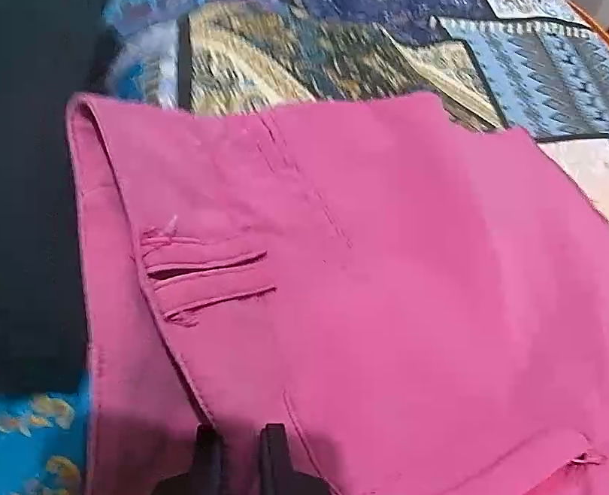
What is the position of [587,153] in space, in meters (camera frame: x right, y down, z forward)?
(0.221, -0.081, 0.307)

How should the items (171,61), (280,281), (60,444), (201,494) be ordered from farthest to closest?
(171,61) > (280,281) > (60,444) > (201,494)

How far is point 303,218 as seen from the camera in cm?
16.2

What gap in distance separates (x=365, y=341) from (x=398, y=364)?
0.044 ft

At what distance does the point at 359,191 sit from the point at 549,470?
0.407 feet

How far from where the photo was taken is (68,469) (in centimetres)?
10.9

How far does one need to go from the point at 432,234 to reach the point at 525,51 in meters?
0.290

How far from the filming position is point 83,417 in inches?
4.80

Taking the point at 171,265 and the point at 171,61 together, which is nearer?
the point at 171,265

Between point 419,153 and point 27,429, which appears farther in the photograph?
point 419,153

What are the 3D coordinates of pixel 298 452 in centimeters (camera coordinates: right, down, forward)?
(-0.1, 5.4, 11.5)

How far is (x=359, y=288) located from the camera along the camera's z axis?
0.516ft

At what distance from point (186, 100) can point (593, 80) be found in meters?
0.372

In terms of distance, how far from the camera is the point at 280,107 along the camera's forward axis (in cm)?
19.0

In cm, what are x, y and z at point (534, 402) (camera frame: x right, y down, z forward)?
(9.0, 5.4, 15.4)

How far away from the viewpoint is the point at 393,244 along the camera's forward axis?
0.565 ft

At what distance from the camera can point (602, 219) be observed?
27.3 centimetres

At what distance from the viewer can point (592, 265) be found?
224 mm

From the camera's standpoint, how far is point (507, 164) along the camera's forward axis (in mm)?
260

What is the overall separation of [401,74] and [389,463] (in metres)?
0.229

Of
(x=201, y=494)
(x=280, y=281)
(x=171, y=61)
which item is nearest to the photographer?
(x=201, y=494)

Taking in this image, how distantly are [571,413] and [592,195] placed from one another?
0.646 feet

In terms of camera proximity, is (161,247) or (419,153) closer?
(161,247)
